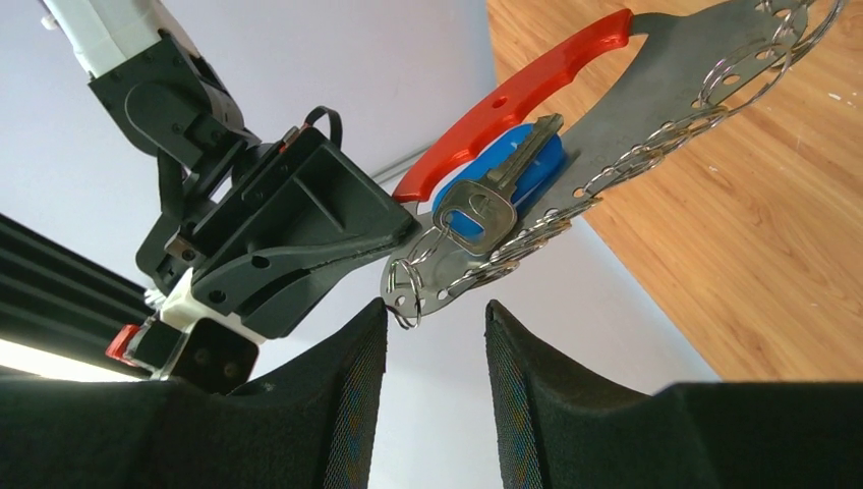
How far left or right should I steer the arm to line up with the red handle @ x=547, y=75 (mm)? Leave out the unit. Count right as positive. 41
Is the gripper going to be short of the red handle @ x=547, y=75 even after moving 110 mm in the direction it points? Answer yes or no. no
